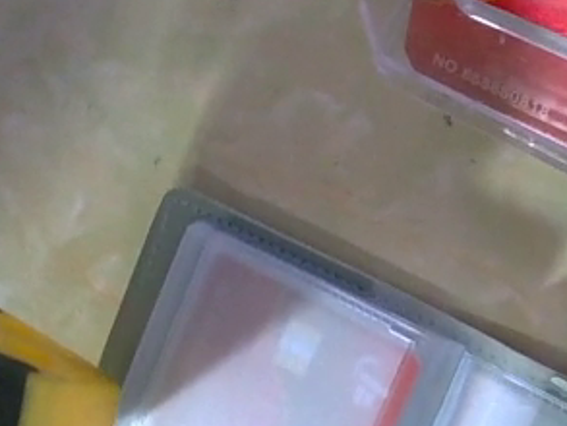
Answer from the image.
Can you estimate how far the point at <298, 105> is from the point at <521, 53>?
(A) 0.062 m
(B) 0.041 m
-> A
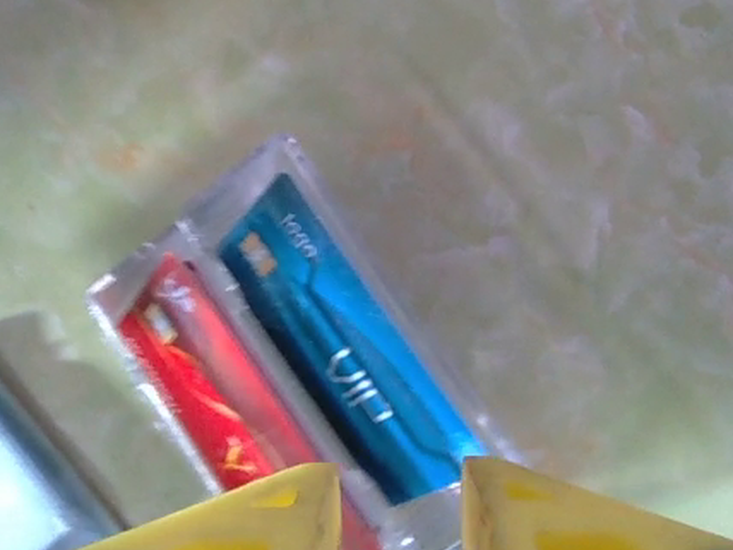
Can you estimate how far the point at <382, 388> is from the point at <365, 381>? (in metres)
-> 0.005 m
